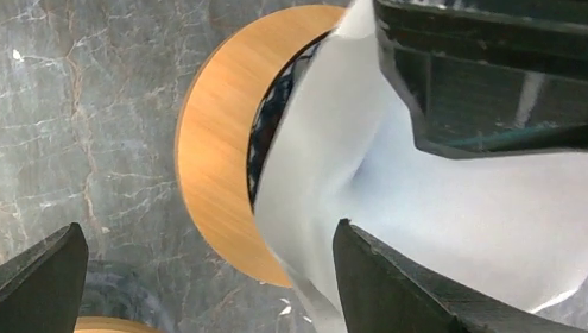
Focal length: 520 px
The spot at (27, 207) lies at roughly 0.262 m from the camera.
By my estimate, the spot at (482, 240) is 0.175 m from the camera.
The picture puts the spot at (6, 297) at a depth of 0.086 m.
